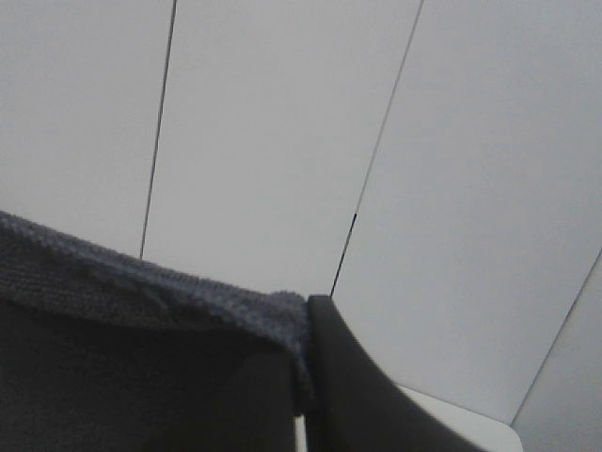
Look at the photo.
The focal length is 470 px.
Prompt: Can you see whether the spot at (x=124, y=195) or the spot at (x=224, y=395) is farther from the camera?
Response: the spot at (x=124, y=195)

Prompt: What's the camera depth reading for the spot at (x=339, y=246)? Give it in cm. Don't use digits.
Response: seventy-seven centimetres

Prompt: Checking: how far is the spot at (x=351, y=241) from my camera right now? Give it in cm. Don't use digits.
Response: seventy-six centimetres

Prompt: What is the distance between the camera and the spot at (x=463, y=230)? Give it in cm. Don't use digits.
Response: seventy-two centimetres

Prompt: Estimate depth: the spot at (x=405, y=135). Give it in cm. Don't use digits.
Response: sixty-eight centimetres

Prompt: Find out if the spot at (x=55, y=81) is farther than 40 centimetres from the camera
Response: yes

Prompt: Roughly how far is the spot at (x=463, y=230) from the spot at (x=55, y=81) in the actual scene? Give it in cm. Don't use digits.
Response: sixty-seven centimetres

